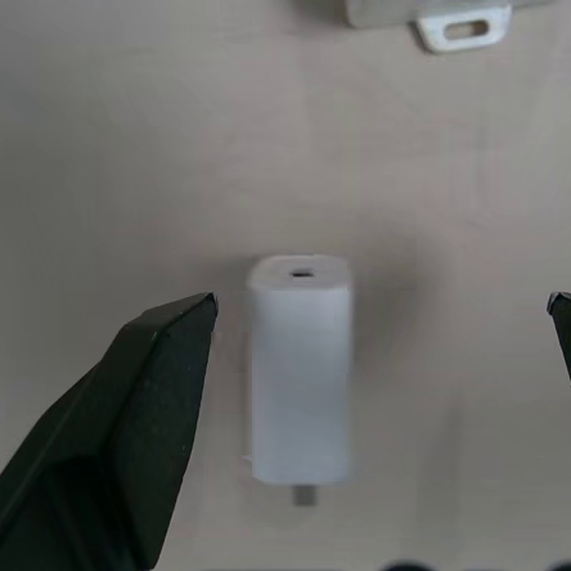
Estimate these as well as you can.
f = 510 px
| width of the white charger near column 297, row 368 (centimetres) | 2 |
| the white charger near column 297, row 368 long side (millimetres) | 56 |
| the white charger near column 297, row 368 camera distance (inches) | 4 |
